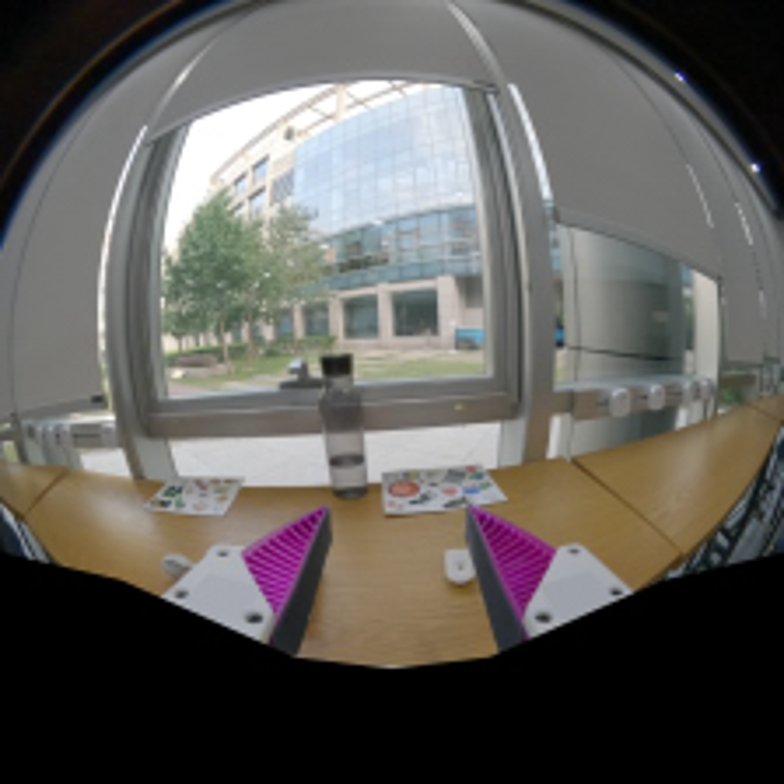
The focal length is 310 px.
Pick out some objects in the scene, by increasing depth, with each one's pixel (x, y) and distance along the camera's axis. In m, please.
white plastic object: [173, 565], 0.267 m
white plastic object: [460, 565], 0.321 m
clear water bottle: [341, 404], 0.487 m
sticker sheet: [187, 495], 0.501 m
sticker sheet: [414, 491], 0.533 m
white plastic object: [621, 397], 0.630 m

